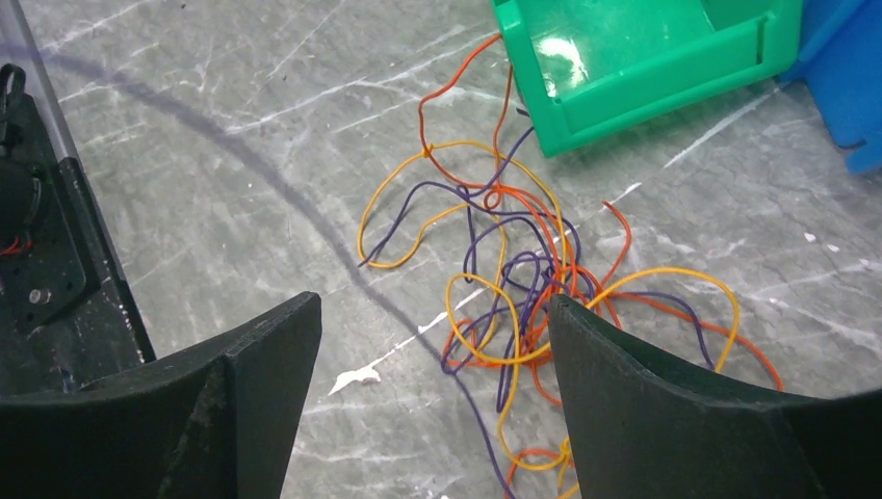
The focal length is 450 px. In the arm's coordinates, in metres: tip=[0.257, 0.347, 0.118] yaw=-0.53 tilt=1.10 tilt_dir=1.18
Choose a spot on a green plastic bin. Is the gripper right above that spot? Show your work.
Green plastic bin: pixel (611, 85)
Going straight down, the gripper lands at: (490, 320)
Error right in the image ≈ 0.067 m
Error up in the image ≈ 0.105 m
Image right, in the arm's axes = (cos(yaw), sin(yaw)) = (cos(-0.53), sin(-0.53)) = (0.863, -0.506)
Image up, in the arm's axes = (-sin(yaw), cos(yaw)) = (0.506, 0.863)
Move = error right * image right + error up * image up = 0.067 * (0.863, -0.506) + 0.105 * (0.506, 0.863) = (0.111, 0.057) m
Goal = tip + move = (0.257, 0.347) + (0.111, 0.057) = (0.368, 0.404) m
Distance to move = sqrt(0.111^2 + 0.057^2) = 0.125 m
Lined up (within 0.02 m)? 0.125 >= 0.02, so no
